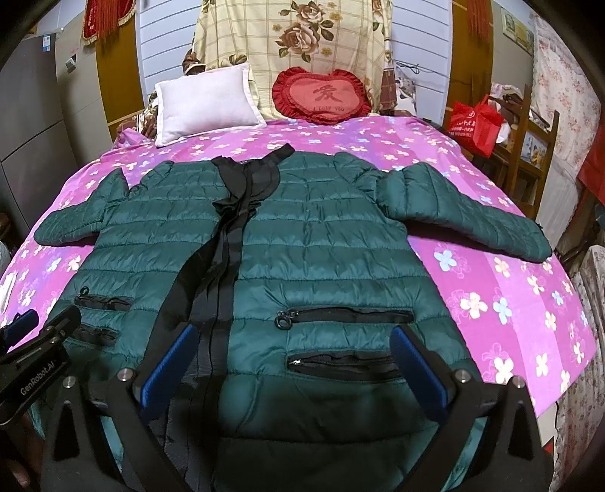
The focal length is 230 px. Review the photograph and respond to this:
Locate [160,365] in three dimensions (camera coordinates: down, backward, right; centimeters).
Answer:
(4.1, -7.2, -5.1)

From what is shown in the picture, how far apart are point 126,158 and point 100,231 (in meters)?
0.540

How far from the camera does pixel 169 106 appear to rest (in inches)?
26.65

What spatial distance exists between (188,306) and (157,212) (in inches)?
7.30

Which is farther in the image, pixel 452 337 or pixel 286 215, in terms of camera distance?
pixel 286 215

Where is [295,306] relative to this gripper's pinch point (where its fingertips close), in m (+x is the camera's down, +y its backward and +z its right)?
(0.004, -0.065, 0.002)

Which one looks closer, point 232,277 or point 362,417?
point 362,417

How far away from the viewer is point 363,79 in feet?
2.664

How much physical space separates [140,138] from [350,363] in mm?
1078

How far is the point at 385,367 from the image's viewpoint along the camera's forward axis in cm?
14.9

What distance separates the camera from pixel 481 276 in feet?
0.789

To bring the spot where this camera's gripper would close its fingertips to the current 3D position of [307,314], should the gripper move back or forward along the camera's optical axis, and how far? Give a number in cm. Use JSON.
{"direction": "forward", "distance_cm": 5.8}

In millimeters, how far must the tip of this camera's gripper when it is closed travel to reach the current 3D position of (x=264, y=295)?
74

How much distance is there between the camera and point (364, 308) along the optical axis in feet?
0.627

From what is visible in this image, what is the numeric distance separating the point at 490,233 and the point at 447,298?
0.161m

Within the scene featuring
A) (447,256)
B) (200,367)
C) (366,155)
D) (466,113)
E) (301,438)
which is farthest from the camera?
(466,113)

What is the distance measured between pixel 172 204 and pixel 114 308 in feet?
0.608

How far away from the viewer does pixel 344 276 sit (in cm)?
21.5

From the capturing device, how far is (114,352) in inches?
5.59

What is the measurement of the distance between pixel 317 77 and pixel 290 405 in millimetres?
1198

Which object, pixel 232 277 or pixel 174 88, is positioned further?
pixel 174 88

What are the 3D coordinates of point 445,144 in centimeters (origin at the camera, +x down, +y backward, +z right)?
(-39.0, -59.4, 52.7)

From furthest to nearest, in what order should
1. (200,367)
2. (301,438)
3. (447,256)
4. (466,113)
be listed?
(466,113), (447,256), (200,367), (301,438)

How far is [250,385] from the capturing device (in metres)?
0.140

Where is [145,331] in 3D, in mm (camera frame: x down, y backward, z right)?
(61, -160, -123)

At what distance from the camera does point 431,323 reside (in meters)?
0.173

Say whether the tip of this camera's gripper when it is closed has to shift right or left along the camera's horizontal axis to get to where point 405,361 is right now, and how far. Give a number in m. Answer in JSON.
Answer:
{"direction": "right", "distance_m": 0.051}
